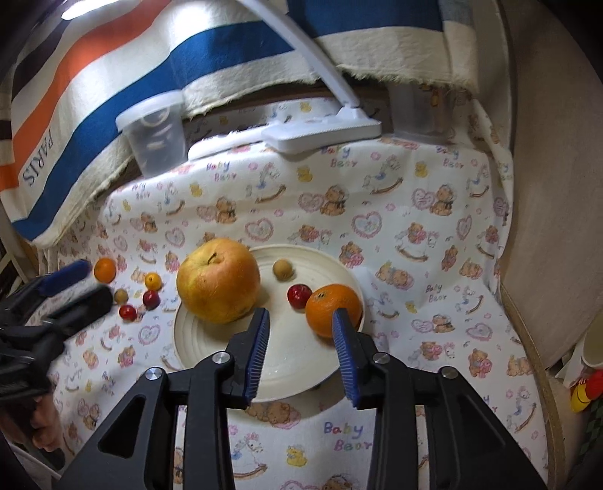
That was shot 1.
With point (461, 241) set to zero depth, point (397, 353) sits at -4 centimeters.
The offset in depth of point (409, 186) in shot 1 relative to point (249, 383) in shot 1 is 16 centimeters.
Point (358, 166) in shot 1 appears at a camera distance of 22 centimeters.
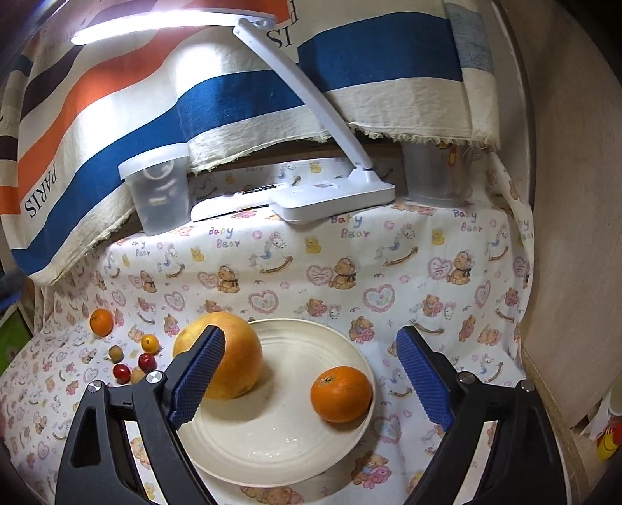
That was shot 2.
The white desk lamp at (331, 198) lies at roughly 21 centimeters from the camera.
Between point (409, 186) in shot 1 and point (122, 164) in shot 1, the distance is 39 centimeters.
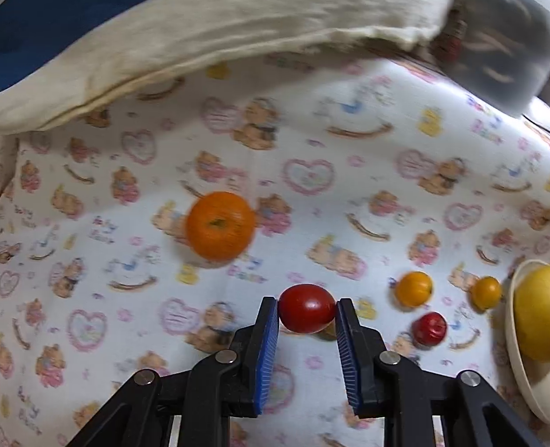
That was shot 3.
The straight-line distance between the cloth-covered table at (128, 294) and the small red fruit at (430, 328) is 21 centimeters.
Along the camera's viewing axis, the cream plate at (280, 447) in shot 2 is 15 centimeters out.
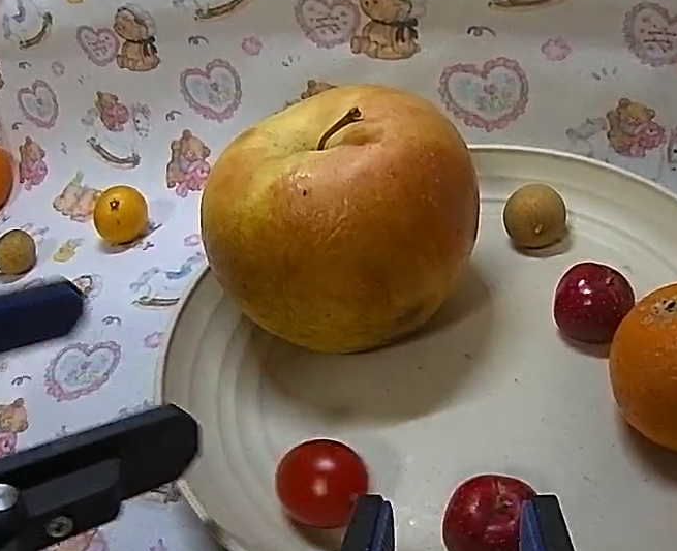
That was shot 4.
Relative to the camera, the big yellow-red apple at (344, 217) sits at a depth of 16 centimeters.
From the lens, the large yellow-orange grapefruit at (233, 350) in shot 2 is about 17 centimeters away.
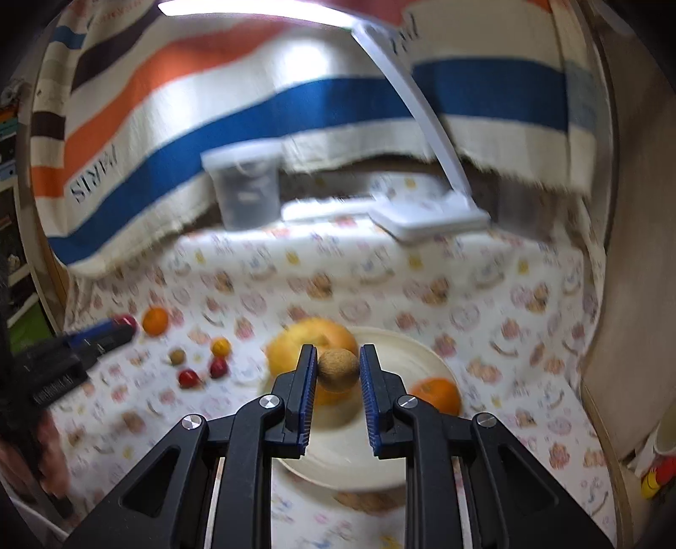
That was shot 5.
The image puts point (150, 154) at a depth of 22 centimeters.
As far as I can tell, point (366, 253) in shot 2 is 23 centimeters from the camera.
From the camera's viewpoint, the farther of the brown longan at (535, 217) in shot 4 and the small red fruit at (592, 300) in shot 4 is the brown longan.
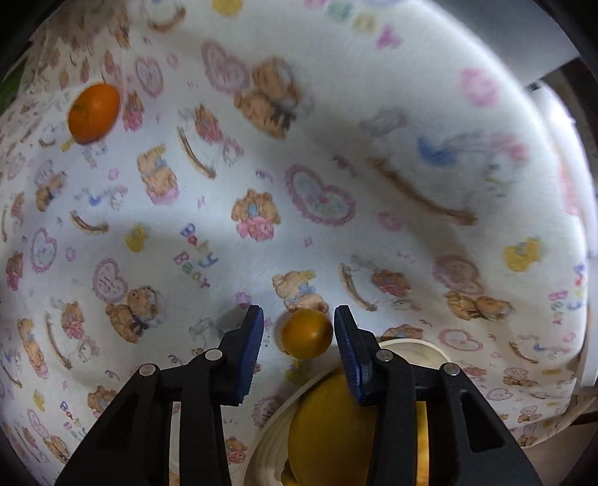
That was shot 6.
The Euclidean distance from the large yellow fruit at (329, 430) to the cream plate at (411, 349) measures 9 centimeters.
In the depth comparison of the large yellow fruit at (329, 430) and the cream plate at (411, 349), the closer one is the large yellow fruit.
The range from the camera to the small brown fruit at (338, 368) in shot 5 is 11 centimeters.
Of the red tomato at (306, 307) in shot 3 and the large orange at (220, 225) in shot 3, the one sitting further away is the large orange.
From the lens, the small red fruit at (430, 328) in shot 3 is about 15 centimeters away.
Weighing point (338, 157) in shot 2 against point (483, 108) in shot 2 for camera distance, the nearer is point (483, 108) in shot 2.
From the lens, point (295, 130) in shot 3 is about 16 centimeters away.
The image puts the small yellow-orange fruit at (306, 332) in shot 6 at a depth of 11 centimeters.
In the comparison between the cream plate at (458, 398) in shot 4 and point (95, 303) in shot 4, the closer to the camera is the cream plate at (458, 398) in shot 4.
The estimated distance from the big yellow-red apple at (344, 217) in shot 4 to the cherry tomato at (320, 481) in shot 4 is 7 centimeters.
